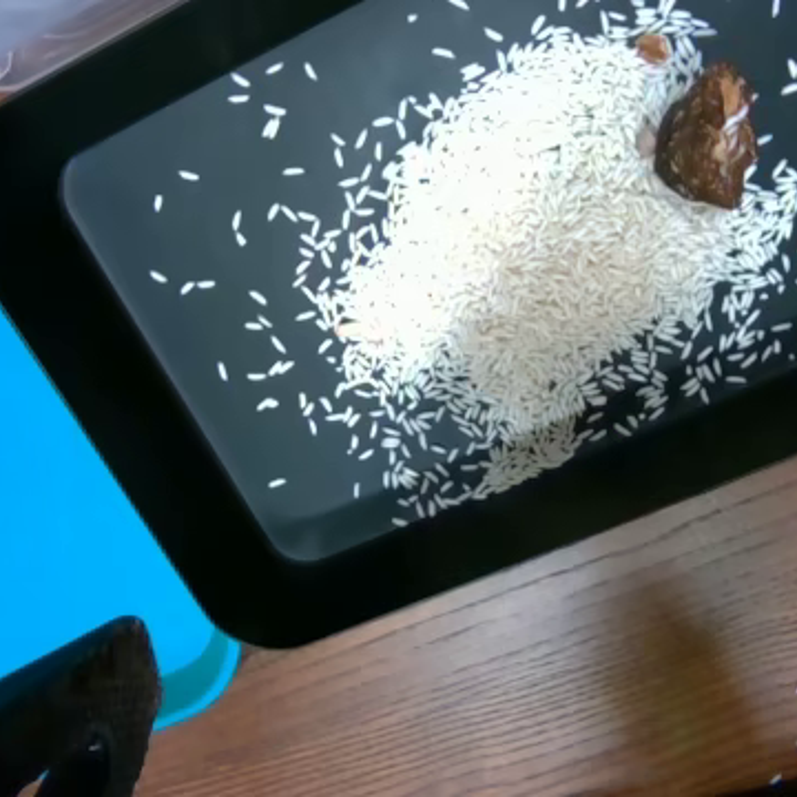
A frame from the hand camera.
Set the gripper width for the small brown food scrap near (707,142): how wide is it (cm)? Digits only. 2.8
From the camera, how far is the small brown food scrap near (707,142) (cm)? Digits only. 20.4
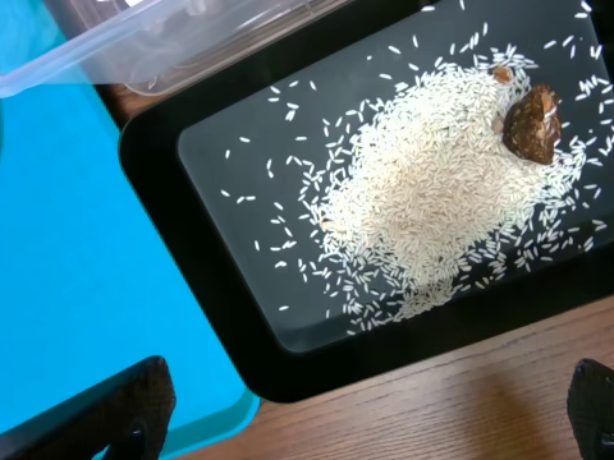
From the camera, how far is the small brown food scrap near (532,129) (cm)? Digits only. 20.8
